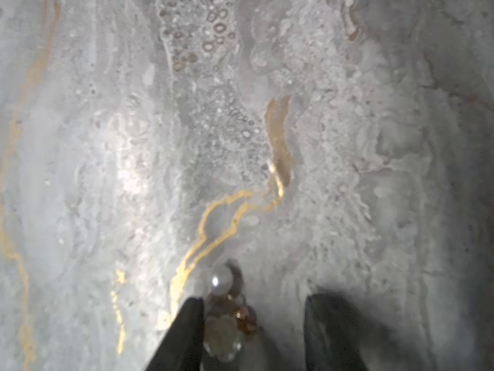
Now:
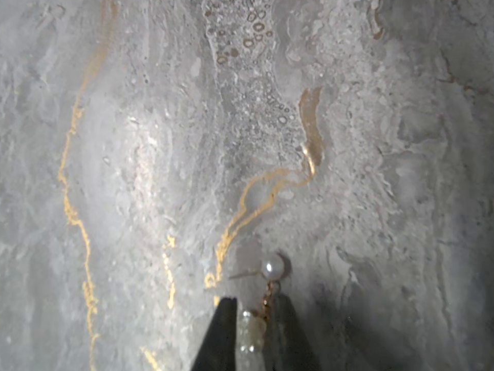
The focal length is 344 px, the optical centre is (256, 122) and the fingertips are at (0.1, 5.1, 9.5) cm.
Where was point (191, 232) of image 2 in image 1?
[143, 265]
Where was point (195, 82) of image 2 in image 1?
[149, 91]
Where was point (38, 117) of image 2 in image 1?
out of view
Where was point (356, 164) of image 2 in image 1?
[329, 184]
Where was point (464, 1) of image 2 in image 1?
out of view
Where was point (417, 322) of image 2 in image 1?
[398, 365]
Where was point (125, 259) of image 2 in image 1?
[68, 297]
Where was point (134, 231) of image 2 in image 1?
[79, 265]
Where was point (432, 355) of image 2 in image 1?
out of view
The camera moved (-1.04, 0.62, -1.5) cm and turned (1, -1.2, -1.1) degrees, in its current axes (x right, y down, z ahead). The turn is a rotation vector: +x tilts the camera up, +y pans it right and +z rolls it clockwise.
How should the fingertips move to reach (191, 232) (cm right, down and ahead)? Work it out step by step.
In image 1: (143, 265)
Lens distortion: small
Without the rotation = (143, 265) rotated by (-1, 1.2, 1.1) degrees = (147, 269)
Shift in x = 147 - 191 = -44 px
Pixels from centre = 147 - 256 = -109 px
Depth = (focal length * move right - pixels from centre * move ahead) / shift = (344 * (-1.04) - (-109) * (-1.5)) / (-44) = (-357.76 - 163.5) / (-44) = -521.26 / (-44) = 11.8 cm
Right of the camera ~ -2.3 cm
Down from the camera ~ 3.5 cm
Offset = (right, down, depth) - fingertips = (-2.3, 3.5, 11.8) - (0.1, 5.1, 9.5) = (-2.4, -1.6, 2.3) cm
Would closing now pinch that exact spot? no
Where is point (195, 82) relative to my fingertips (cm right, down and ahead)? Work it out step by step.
In image 1: (149, 91)
Lens distortion: small
Without the rotation = (149, 91) rotated by (-1, 1.2, 1.1) degrees = (158, 95)
Shift in x = 158 - 195 = -37 px
Pixels from centre = 158 - 256 = -98 px
Depth = (focal length * move right - pixels from centre * move ahead) / shift = (344 * (-1.04) - (-98) * (-1.5)) / (-37) = (-357.76 - 147) / (-37) = -504.76 / (-37) = 13.6 cm
Right of the camera = (x - centre x) * depth / focal length = (195 - 256) * 13.6 / 344 = -2.4 cm
Down from the camera = (y - centre y) * depth / focal length = (82 - 122) * 13.6 / 344 = -1.6 cm
Offset = (right, down, depth) - fingertips = (-2.4, -1.6, 13.6) - (0.1, 5.1, 9.5) = (-2.5, -6.7, 4.1) cm
Would closing now pinch that exact spot? no
